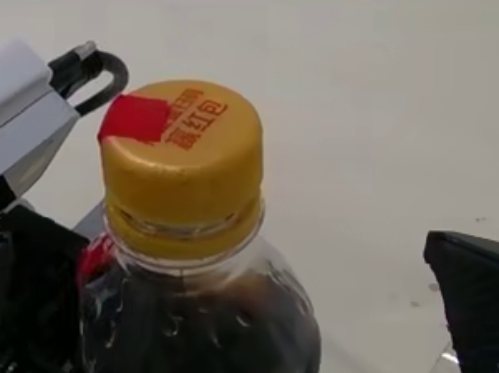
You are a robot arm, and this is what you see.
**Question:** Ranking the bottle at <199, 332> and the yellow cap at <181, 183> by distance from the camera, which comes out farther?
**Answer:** bottle

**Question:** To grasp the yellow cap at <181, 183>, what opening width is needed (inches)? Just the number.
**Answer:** 1.1

